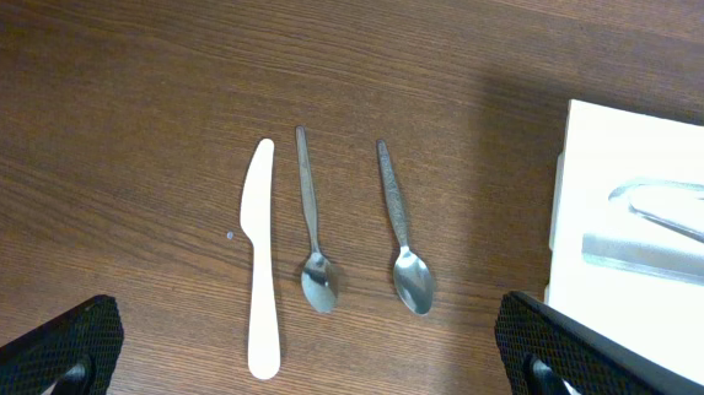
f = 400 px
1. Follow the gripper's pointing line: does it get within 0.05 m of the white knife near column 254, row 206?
no
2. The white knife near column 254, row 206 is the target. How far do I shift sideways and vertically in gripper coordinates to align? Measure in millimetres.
left 43 mm, down 83 mm
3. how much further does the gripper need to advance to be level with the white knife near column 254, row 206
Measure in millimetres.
roughly 192 mm
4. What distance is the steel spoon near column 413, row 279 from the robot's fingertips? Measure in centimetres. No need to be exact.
roughly 22 cm
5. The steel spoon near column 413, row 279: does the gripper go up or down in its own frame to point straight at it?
down
